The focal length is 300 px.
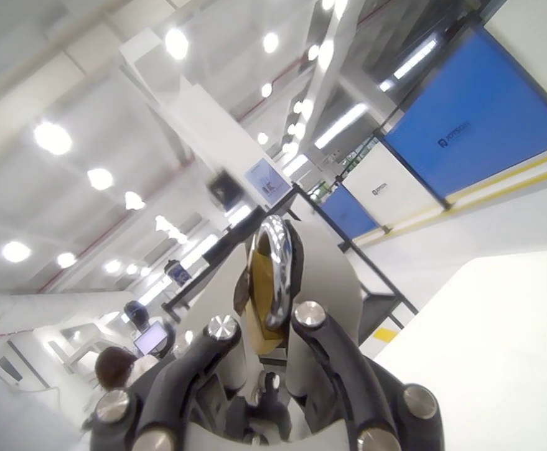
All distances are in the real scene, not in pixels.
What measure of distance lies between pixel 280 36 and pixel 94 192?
3197mm

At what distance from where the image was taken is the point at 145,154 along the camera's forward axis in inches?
165.62

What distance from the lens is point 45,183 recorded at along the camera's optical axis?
3.373 metres

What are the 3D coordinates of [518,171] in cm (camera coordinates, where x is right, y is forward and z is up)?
(190.7, 224.6, 43.3)

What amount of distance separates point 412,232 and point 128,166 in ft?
12.361

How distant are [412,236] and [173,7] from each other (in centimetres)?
322.4

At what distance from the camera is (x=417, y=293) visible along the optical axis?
2.221 meters

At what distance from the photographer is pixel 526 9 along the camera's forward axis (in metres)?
1.563

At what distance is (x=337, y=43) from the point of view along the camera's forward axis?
4300mm

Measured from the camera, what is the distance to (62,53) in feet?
8.284

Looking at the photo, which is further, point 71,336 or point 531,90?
point 71,336

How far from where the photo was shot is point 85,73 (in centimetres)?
251.9

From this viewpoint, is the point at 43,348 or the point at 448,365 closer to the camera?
the point at 448,365

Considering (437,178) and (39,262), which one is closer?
(437,178)

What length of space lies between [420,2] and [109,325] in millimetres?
8040

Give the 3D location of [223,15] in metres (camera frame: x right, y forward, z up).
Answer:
(-0.514, 3.241, 2.212)

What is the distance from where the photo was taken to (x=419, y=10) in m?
5.029

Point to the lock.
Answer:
(256,290)
